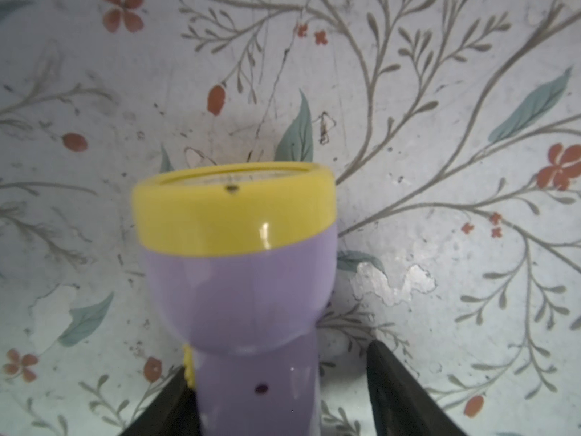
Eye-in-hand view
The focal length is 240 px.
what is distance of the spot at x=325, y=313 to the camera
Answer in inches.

3.7 inches

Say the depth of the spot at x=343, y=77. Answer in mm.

79 millimeters

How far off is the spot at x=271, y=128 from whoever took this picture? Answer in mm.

83 millimeters

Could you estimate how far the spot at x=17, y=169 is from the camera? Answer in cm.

8.9 centimeters

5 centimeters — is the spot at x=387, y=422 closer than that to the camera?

No

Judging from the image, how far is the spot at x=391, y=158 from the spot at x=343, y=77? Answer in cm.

3.0 centimeters

